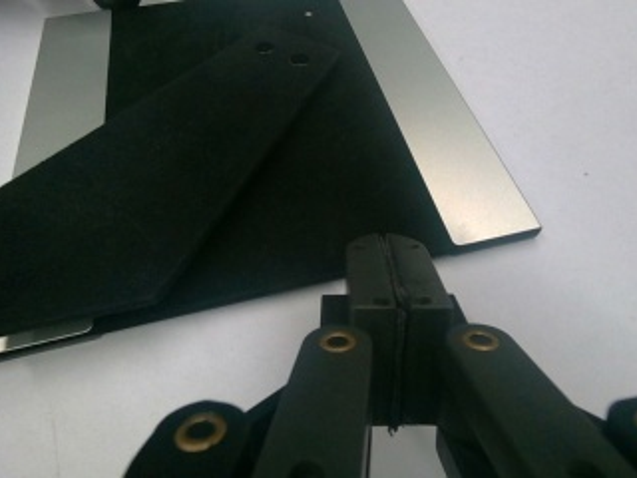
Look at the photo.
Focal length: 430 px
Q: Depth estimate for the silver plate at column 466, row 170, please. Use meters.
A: About 0.145 m.
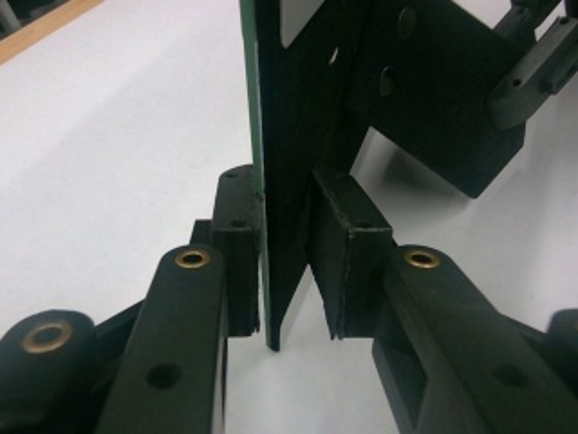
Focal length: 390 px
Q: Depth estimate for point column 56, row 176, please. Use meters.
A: About 0.228 m.
